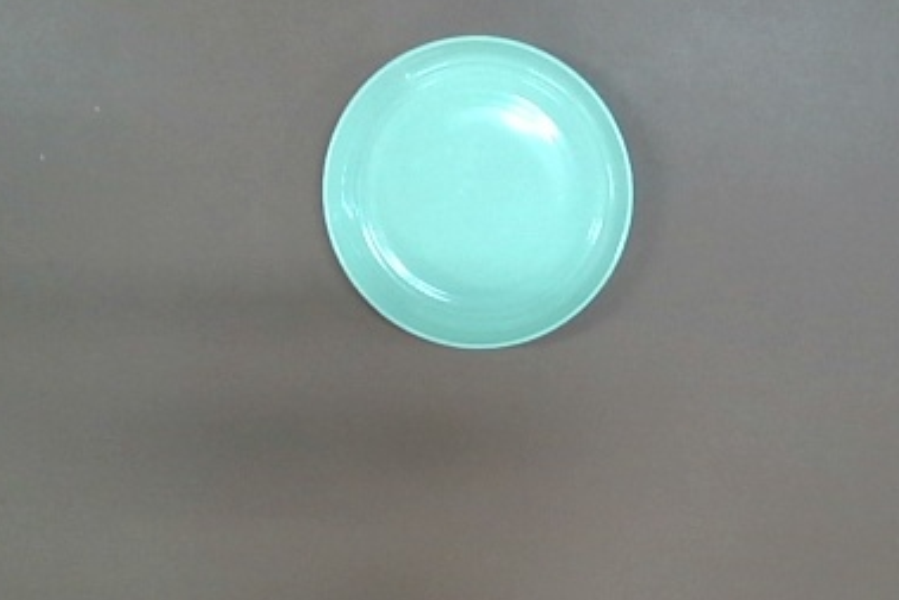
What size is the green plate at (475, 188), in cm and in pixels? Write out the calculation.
Actual size: about 19.9 cm
Edges: (476, 36), (476, 349)
Apparent size = 349 - 36 = 313 px
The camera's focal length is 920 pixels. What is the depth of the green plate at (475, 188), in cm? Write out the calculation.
Distance from the camera = focal length * actual size / apparent size = 920 * 19.9 / 313 = 58.5 cm
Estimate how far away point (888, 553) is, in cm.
64.7
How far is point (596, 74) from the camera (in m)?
0.593
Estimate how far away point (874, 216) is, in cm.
60.4
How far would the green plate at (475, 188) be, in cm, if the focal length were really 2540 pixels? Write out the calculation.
Distance from the camera = focal length * actual size / apparent size = 2540 * 19.9 / 313 = 161.5 cm
